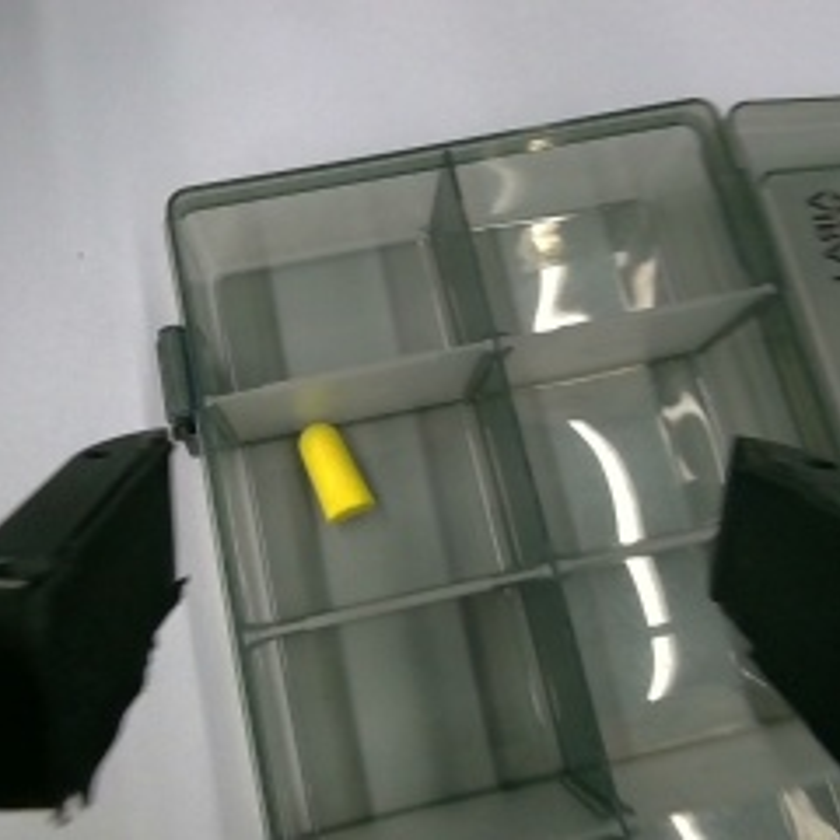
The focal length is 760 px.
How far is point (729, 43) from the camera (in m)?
0.229
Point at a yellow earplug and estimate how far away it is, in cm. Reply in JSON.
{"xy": [341, 491], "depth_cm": 18.1}
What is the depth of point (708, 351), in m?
0.201
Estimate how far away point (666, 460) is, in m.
0.197
